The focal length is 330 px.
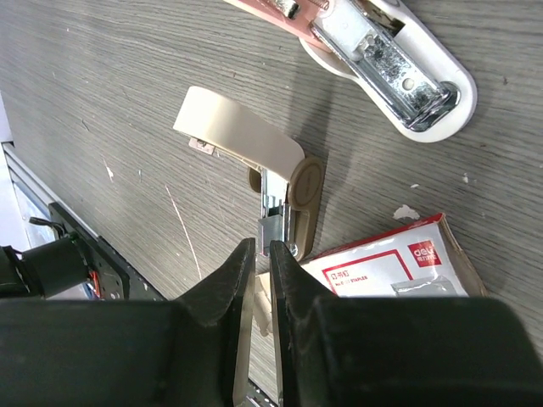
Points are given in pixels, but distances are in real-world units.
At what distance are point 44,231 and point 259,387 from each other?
1.551 ft

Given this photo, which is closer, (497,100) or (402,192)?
(497,100)

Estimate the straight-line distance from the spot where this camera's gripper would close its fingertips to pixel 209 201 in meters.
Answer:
0.090

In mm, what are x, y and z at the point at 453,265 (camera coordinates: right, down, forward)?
(67, 21, 118)

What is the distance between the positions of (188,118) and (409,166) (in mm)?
87

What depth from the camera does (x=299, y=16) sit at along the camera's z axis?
115 millimetres

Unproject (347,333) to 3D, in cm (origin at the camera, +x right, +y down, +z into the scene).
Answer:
(0.8, 1.3, 3.4)

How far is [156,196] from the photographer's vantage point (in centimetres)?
27.4

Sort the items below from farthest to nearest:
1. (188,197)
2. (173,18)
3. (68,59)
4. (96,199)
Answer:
(96,199)
(68,59)
(188,197)
(173,18)

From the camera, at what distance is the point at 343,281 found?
0.158m

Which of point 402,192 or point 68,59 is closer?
point 402,192

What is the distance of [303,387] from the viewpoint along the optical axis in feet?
0.196

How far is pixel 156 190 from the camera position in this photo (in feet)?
0.890

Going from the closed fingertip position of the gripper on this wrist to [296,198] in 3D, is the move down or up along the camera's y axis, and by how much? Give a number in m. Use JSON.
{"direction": "up", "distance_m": 0.022}

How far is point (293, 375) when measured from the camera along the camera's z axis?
6.2 centimetres

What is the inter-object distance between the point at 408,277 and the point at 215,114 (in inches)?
3.87

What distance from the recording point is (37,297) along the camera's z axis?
0.359 meters

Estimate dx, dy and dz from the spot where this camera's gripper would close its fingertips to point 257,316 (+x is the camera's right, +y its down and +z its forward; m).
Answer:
(-0.004, 0.057, 0.077)

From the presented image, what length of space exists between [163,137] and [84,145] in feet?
0.499

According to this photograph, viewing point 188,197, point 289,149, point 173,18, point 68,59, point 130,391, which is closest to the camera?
point 130,391

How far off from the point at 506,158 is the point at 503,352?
0.103 m

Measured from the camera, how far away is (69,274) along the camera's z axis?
1.294 feet

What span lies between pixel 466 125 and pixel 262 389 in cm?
23.7

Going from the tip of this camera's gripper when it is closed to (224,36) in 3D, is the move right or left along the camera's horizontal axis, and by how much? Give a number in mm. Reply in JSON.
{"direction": "left", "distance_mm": 20}

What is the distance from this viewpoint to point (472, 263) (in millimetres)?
128

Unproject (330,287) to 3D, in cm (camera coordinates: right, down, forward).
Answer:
(3.1, 4.0, 16.5)

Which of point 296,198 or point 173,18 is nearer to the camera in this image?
point 296,198
